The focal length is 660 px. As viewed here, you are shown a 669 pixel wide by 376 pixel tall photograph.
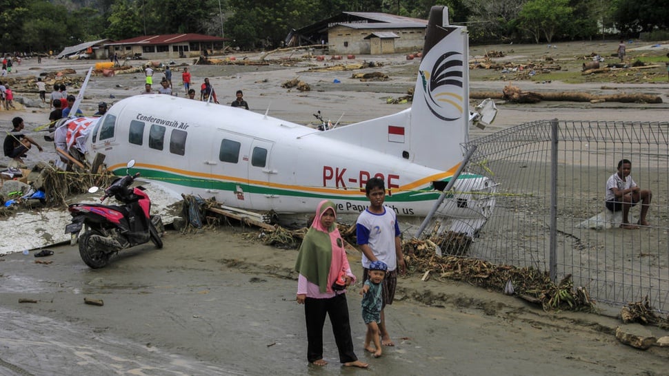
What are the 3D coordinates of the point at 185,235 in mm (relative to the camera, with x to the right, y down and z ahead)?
(-2727, 875, 12016)

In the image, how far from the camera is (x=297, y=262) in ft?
20.5

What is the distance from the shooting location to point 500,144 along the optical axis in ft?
28.8

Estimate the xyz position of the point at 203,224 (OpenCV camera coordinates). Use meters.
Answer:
(-2.47, 0.68, 12.41)

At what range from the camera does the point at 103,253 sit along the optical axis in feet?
34.2

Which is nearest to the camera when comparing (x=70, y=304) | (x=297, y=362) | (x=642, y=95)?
(x=297, y=362)

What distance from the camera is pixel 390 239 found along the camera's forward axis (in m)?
6.53

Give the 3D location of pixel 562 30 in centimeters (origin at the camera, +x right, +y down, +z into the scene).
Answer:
(2108, -1457, 6084)

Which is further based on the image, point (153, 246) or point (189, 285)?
point (153, 246)

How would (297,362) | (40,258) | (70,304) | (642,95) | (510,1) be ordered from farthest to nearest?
1. (510,1)
2. (642,95)
3. (40,258)
4. (70,304)
5. (297,362)

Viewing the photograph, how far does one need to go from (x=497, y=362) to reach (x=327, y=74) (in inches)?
1711

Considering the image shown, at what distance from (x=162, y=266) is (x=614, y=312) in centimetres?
660

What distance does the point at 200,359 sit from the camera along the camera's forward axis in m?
6.61

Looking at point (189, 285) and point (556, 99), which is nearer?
point (189, 285)

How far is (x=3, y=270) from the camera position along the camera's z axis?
1044cm

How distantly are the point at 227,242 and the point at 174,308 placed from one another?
326 cm

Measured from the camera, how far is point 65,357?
6.61 metres

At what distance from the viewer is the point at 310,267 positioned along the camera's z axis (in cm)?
613

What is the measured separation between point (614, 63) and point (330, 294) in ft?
119

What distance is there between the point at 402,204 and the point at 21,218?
7082 mm

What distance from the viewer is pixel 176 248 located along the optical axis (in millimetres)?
11367

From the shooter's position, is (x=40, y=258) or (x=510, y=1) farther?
(x=510, y=1)

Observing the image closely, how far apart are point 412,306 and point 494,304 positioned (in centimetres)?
97
